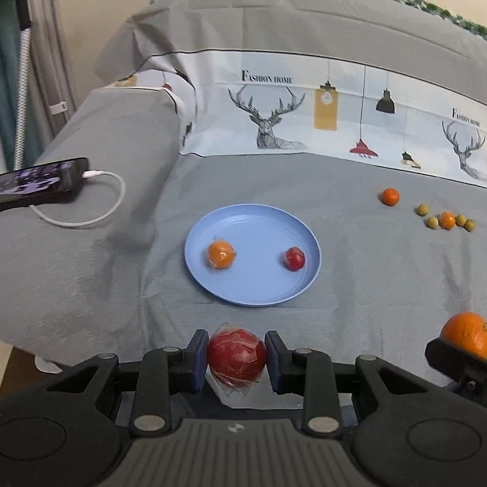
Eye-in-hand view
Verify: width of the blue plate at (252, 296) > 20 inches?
no
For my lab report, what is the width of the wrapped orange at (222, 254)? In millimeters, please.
40
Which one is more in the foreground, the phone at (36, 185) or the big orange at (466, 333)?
big orange
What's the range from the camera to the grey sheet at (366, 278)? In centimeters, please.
42.6
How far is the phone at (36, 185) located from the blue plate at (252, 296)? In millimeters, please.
315
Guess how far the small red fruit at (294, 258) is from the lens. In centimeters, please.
41.9
